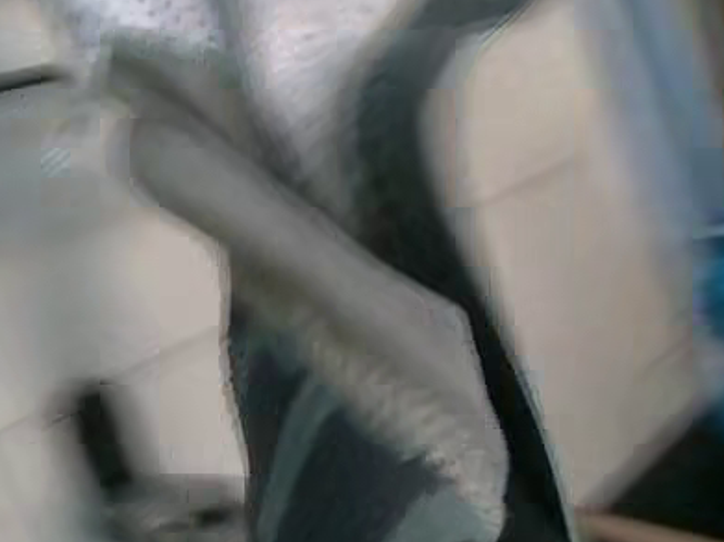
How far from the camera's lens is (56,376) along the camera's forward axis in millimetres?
721

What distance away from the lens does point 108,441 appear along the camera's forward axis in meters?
0.721

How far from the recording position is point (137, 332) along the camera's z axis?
776 mm

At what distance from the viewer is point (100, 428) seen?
2.383ft

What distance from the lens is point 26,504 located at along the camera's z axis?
0.699m
